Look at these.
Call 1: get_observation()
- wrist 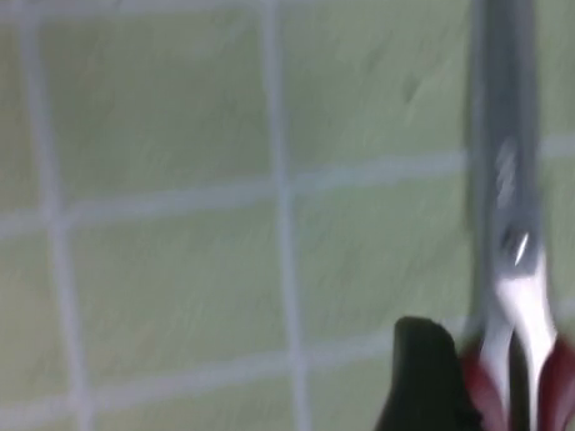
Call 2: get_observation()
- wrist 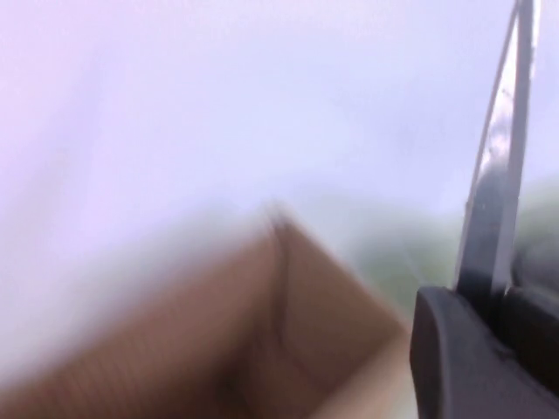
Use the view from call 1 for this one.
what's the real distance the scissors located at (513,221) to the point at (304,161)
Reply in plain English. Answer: Somewhere around 5.2 cm.
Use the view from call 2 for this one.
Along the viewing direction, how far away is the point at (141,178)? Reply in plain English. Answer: Around 34.6 cm.
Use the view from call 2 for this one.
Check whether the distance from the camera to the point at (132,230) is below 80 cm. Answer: yes
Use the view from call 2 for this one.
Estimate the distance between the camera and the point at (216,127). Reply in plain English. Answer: Depth: 34.9 cm.
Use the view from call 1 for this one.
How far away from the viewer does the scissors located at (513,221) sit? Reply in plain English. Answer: That's 17.6 cm.
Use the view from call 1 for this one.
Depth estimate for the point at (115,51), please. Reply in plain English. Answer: 15.4 cm or so.
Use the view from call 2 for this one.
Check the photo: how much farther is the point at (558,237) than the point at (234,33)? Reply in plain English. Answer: About 17.3 cm further away.
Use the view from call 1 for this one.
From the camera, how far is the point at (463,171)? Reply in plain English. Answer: Roughly 17.1 cm.
